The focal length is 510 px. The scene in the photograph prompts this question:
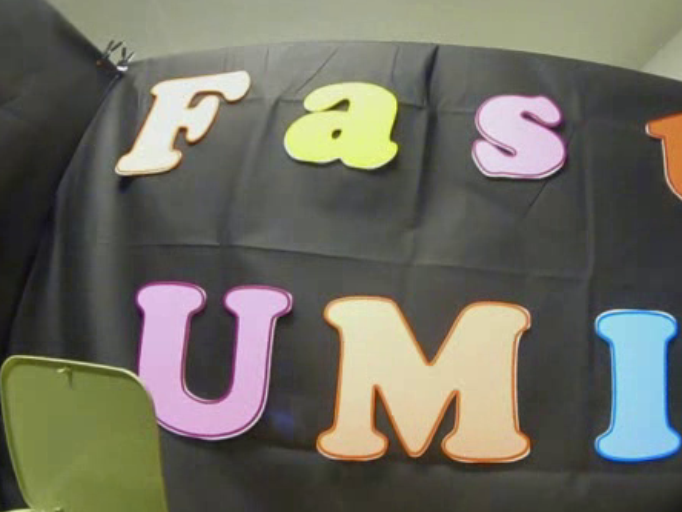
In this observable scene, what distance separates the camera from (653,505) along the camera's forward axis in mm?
620

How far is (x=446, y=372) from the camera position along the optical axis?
78.5 cm

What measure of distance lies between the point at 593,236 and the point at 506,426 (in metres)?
0.434

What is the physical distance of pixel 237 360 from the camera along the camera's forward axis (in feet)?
2.787

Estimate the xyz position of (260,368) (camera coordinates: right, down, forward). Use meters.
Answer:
(-0.140, 0.209, 0.837)

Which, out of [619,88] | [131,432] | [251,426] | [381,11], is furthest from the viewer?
[381,11]

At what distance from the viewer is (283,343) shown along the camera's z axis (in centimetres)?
85.1

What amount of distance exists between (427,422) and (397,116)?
0.698 metres

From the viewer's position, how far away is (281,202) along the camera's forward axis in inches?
38.41

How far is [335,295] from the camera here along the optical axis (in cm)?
87.3

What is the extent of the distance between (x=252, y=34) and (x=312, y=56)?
4.250 feet

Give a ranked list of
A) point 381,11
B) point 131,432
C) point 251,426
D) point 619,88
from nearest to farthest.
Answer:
1. point 131,432
2. point 251,426
3. point 619,88
4. point 381,11

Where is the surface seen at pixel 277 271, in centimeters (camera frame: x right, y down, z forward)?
(-11.4, 2.7, 91.1)

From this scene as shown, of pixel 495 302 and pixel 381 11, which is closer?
pixel 495 302

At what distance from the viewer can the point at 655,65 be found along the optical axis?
2.095 metres

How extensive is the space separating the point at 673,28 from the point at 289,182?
7.456ft

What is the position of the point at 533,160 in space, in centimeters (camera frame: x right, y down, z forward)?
(36.8, -23.1, 94.8)

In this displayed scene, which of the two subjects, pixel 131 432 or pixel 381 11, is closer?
pixel 131 432

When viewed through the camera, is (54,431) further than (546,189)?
No

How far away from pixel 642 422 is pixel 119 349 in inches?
37.48

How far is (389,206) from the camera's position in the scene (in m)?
0.943

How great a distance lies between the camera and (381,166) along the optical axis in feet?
3.227

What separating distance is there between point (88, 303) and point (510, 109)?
38.18 inches
